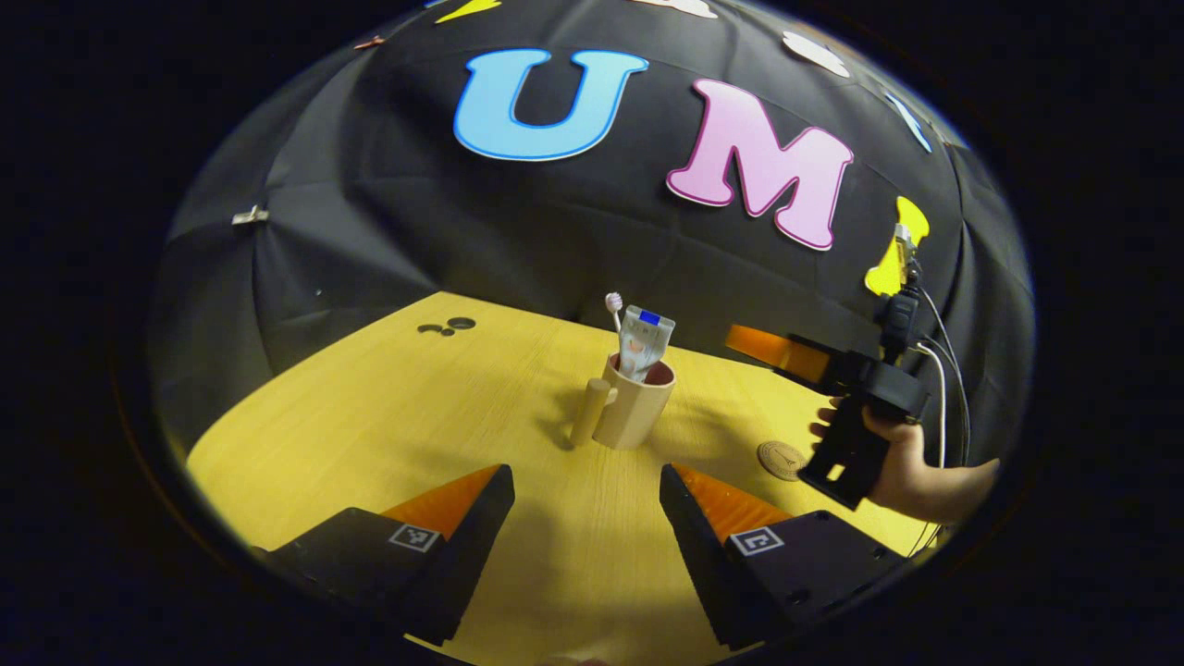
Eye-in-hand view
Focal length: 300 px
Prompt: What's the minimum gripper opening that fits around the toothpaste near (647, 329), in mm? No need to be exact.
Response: about 44 mm

